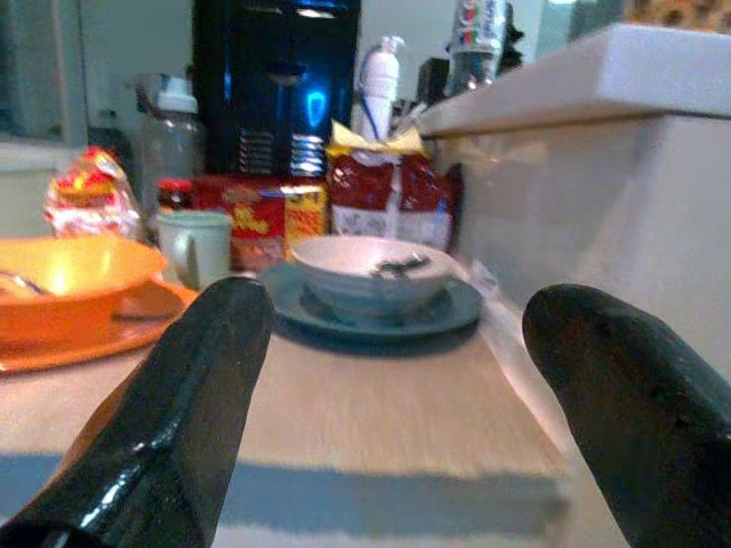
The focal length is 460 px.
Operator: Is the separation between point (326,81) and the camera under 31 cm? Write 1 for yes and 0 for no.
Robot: 0
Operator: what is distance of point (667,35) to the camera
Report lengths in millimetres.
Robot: 207 mm
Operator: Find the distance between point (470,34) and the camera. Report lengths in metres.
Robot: 0.710 m
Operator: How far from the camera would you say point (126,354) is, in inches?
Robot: 13.7 in
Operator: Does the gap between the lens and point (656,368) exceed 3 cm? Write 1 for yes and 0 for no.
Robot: 1
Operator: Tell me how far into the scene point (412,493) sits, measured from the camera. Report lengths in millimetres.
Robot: 245 mm
